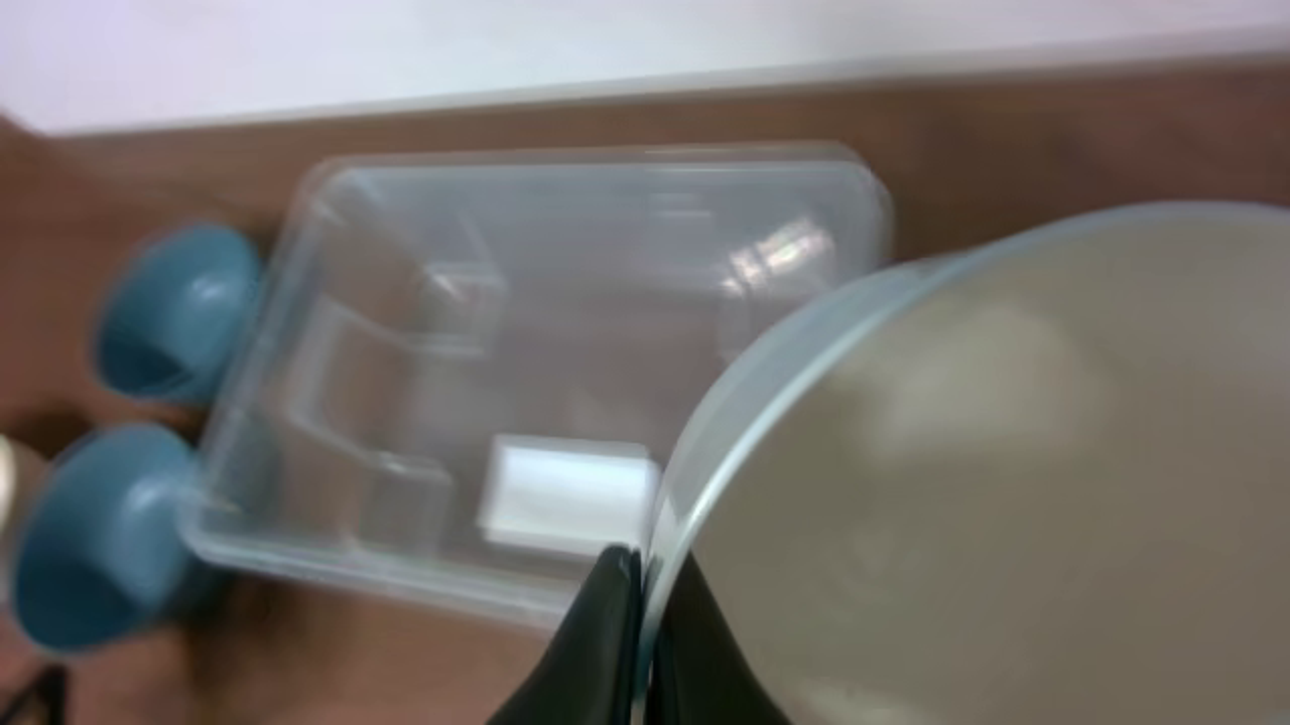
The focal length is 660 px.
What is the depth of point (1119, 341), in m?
0.104
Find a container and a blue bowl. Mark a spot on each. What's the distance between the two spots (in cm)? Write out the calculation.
Container: pixel (521, 299), depth: about 54.6 cm
Blue bowl: pixel (182, 303), depth: about 61.1 cm
Gap across the image: about 33.2 cm
Depth gap = 61.1 - 54.6 = 6.5 cm
Distance = sqrt(gap across the image^2 + depth gap^2) = sqrt(33.2^2 + 6.5^2) = 33.8 cm
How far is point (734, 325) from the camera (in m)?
0.486
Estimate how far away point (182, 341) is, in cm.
61.2
